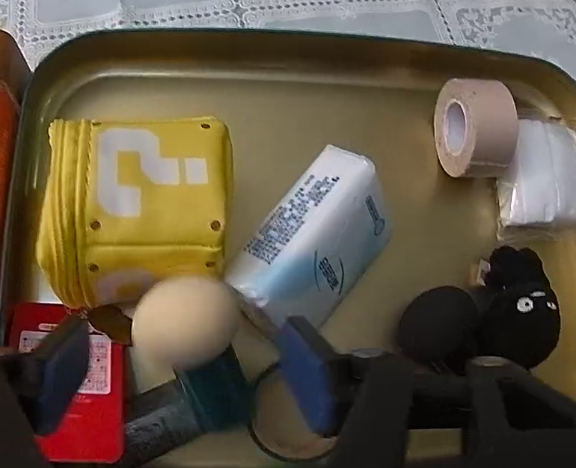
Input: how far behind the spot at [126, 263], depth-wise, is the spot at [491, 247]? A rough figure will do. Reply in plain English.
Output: By about 91 mm.
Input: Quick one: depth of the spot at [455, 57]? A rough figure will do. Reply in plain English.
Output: Close to 282 mm.
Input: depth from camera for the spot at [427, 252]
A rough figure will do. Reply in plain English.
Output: Depth: 278 mm.
